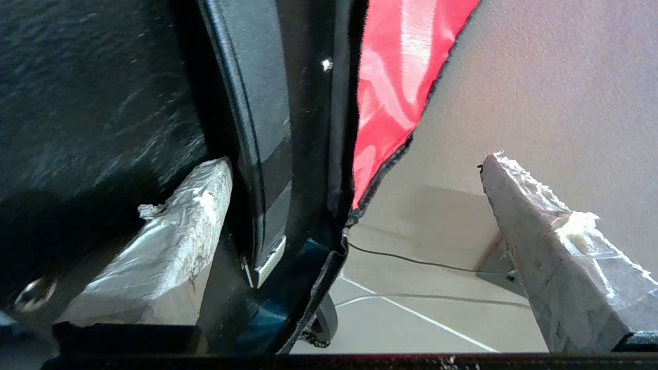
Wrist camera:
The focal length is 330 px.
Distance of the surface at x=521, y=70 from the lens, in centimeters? 34.1 cm
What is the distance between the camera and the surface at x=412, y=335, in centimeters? 69.6 cm
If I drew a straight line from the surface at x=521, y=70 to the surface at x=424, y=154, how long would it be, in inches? 6.2 in
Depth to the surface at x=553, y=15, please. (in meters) 0.300 m
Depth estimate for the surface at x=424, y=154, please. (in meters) 0.460 m
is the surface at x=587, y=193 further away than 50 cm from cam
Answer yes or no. no
